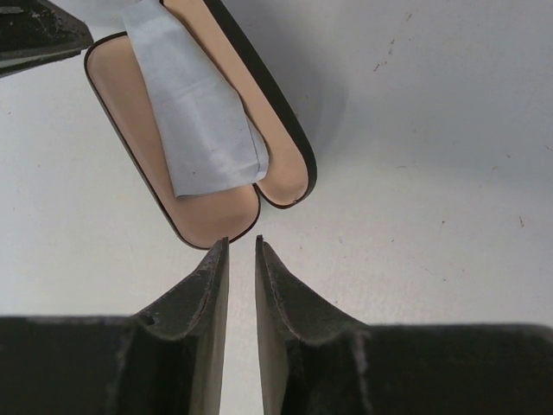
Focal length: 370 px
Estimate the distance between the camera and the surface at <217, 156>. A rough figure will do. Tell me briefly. I'd estimate 24 cm.
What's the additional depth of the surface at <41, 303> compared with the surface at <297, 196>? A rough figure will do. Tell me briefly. Just about 9 cm.
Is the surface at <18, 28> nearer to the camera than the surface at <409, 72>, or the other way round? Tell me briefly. Looks like the surface at <18, 28>.
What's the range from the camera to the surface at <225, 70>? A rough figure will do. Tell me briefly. It's about 23 cm away.
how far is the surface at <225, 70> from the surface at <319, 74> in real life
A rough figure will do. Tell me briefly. Roughly 6 cm.
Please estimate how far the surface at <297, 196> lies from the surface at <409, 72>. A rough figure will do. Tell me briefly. My estimate is 10 cm.
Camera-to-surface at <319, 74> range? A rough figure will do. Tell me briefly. 24 cm from the camera.
